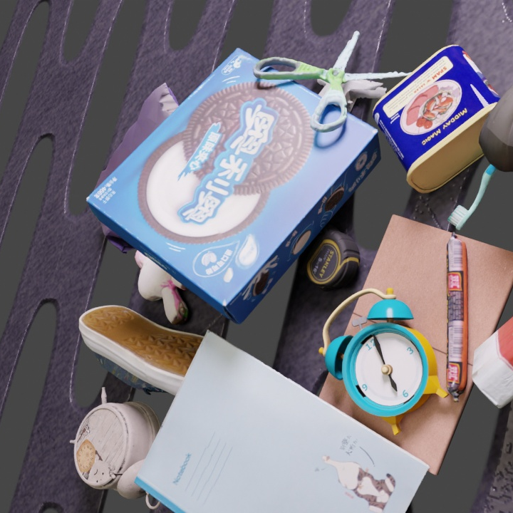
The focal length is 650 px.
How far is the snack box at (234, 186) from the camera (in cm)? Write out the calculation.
Opposite edges: (317, 93), (163, 270)
Actual span across the line of sight ~ 24.1 cm
Span in the image = sqrt((317 - 163)**2 + (270 - 93)**2) = 235 px
Distance from the camera = focal length * actual span / span in the image = 650 * 24.1 / 235 = 66.7 cm
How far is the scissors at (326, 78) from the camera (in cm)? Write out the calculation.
Opposite edges: (253, 68), (407, 74)
Actual span across the line of sight ~ 16.0 cm
Span in the image = sqrt((407 - 253)**2 + (74 - 68)**2) = 154 px
Distance from the camera = focal length * actual span / span in the image = 650 * 16.0 / 154 = 67.5 cm
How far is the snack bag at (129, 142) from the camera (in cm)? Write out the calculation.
Opposite edges: (164, 83), (111, 243)
Actual span across the line of sight ~ 21.2 cm
Span in the image = sqrt((164 - 111)**2 + (243 - 83)**2) = 169 px
Distance from the camera = focal length * actual span / span in the image = 650 * 21.2 / 169 = 81.5 cm
